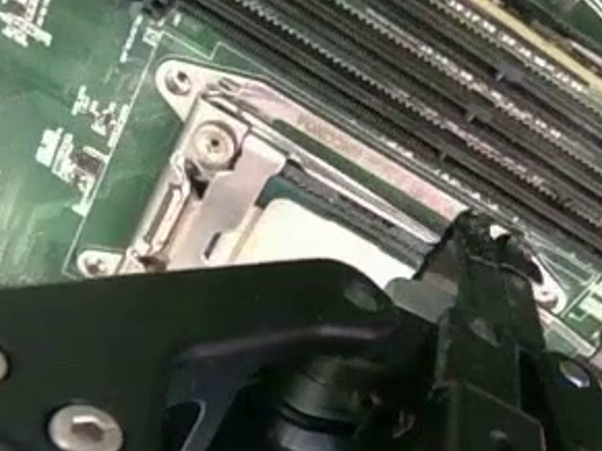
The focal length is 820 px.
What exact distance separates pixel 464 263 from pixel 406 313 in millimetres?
22

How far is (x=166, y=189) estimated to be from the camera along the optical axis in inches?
7.39

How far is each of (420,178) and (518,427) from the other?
0.090 meters

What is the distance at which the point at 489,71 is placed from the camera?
15.9 centimetres

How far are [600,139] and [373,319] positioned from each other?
0.079 meters

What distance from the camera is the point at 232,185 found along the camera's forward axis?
0.594 feet

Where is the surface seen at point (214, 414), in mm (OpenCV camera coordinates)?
(-10, 22, 96)

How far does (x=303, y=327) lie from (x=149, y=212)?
3.93 inches

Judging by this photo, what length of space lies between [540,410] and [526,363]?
11 millimetres

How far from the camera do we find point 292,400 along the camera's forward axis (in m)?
0.106

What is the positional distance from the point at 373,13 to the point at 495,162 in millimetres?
39

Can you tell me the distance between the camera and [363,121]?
0.171 metres

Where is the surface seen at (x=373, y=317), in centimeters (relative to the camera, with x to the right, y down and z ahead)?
(1.0, 1.2, 10.8)

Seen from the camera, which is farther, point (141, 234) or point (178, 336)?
point (141, 234)

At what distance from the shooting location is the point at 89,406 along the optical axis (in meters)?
0.076

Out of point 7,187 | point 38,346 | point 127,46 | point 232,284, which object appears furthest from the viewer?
point 7,187

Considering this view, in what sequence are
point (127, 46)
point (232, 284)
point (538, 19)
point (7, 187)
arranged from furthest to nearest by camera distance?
point (7, 187), point (127, 46), point (538, 19), point (232, 284)

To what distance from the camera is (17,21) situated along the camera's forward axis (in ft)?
0.595

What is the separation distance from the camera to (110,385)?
79mm

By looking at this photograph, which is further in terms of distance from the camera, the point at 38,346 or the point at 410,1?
the point at 410,1

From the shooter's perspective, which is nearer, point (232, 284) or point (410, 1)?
point (232, 284)

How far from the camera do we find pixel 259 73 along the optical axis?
0.175 m

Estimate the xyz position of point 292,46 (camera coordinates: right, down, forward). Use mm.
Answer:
(-1, -35, 167)
